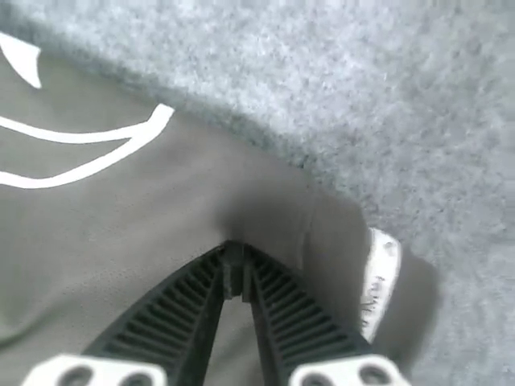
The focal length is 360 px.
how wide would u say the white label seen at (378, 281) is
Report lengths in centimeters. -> 1.2 cm
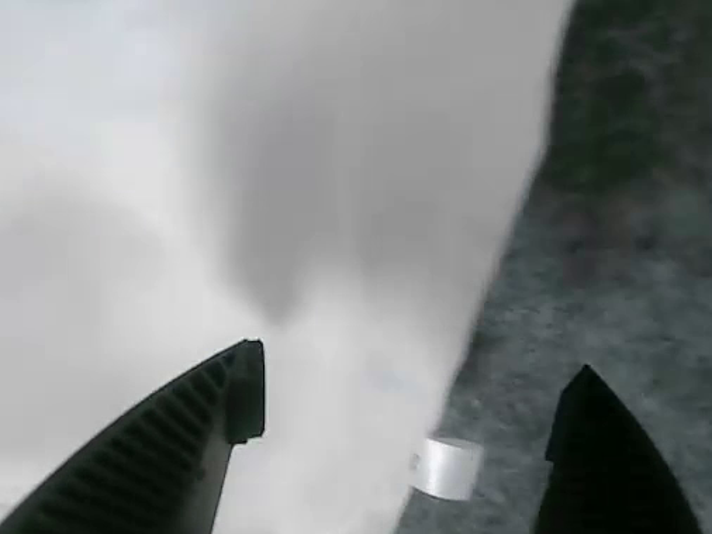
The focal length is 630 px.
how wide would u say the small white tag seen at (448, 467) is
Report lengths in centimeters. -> 1.5 cm
